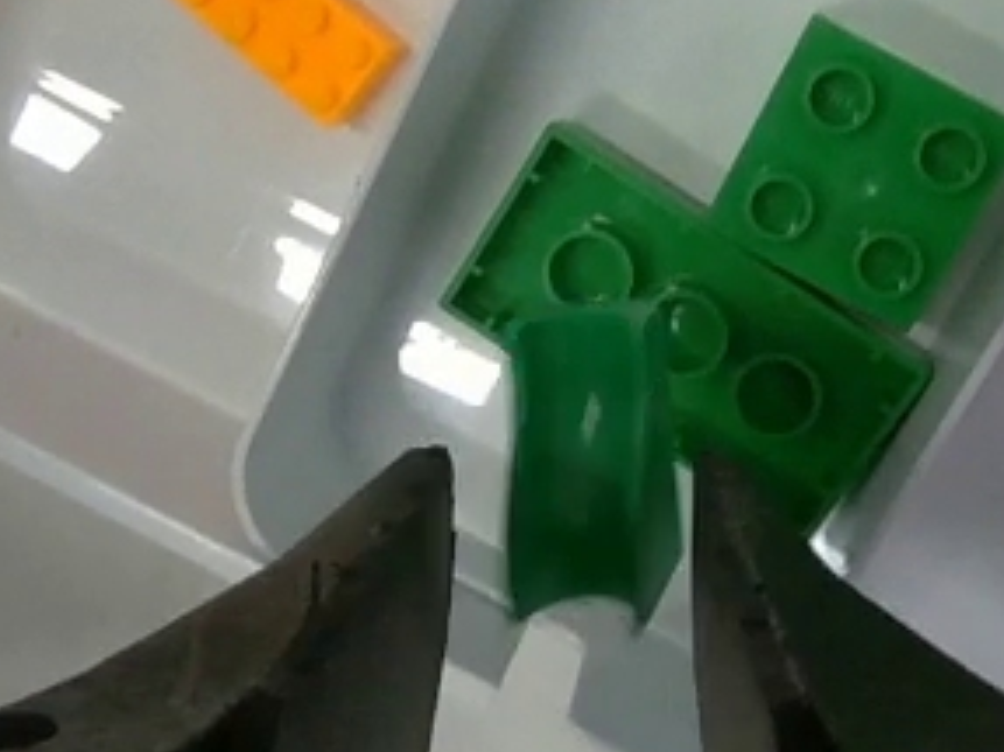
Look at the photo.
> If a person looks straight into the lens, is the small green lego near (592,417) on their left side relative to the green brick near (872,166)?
no
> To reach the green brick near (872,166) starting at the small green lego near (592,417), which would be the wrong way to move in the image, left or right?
left
